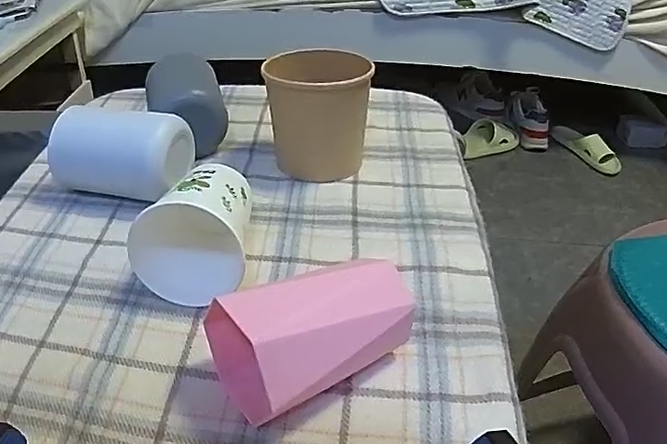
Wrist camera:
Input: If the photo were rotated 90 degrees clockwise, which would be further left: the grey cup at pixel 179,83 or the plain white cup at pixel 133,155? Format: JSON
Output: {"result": "the plain white cup"}
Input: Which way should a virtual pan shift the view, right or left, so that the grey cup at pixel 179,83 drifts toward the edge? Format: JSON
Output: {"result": "right"}
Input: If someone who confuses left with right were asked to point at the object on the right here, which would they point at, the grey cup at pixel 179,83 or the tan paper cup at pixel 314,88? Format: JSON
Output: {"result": "the grey cup"}
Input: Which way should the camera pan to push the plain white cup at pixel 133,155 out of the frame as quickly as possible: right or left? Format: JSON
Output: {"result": "right"}
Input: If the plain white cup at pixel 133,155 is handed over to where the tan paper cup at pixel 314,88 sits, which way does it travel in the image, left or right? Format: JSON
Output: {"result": "right"}
